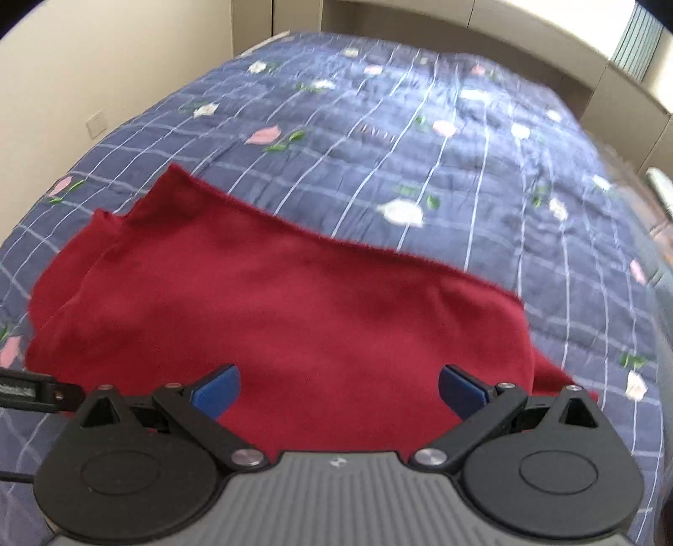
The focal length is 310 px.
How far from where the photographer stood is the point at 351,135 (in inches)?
16.54

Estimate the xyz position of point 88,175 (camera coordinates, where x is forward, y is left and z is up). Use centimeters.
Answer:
(34.0, 39.1, 18.2)

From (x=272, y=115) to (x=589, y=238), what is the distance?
0.530 m

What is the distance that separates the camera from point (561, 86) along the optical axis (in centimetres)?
114.7

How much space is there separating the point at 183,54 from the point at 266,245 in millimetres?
1560

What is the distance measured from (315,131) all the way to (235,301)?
0.300 metres

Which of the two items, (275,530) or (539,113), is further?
(539,113)

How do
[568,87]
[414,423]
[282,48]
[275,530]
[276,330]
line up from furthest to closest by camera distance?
[568,87]
[282,48]
[276,330]
[414,423]
[275,530]

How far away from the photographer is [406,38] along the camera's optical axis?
1331mm

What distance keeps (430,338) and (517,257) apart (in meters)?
0.166

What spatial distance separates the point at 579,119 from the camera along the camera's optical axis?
3.349 feet

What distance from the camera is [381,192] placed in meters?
0.354

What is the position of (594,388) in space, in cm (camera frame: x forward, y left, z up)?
(22.9, -26.1, -9.9)

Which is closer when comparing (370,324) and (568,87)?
(370,324)

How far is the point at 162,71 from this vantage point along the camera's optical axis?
1.016 meters

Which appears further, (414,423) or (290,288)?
(290,288)

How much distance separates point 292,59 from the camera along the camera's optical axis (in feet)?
2.010

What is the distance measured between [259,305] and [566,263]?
357 millimetres

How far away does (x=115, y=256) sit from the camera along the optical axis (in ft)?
0.792

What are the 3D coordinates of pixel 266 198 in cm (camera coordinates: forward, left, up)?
(33.2, 8.2, 10.6)

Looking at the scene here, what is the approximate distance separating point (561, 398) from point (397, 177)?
1.154 feet

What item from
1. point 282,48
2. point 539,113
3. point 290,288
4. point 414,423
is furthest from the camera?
point 282,48

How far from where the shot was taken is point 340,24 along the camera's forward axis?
1265 mm
